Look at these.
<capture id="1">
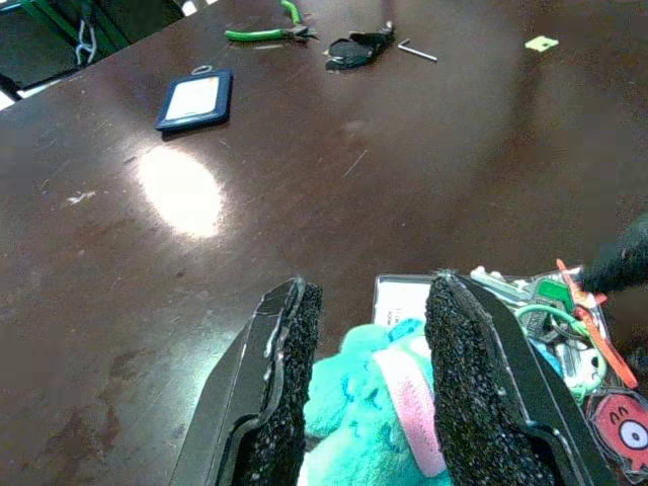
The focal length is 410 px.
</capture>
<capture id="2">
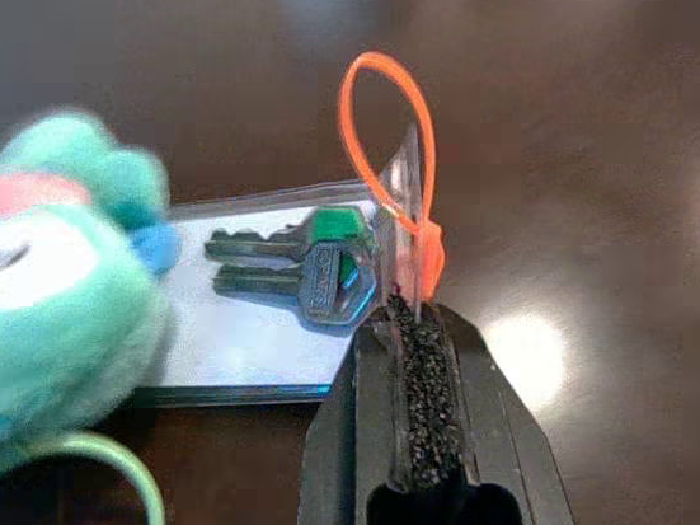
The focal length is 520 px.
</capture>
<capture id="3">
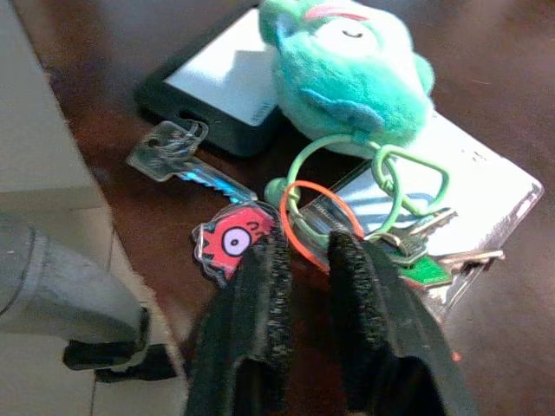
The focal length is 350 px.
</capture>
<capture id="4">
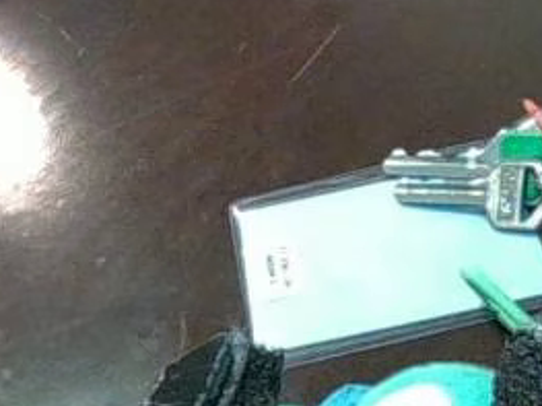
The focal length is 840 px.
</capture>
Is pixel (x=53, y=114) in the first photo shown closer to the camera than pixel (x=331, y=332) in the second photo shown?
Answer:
Nope.
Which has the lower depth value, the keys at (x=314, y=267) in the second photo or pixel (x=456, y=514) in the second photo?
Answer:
Pixel (x=456, y=514) in the second photo.
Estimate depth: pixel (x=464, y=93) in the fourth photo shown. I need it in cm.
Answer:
26.7cm.
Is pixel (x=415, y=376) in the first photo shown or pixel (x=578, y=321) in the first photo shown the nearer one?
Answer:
Pixel (x=415, y=376) in the first photo shown.
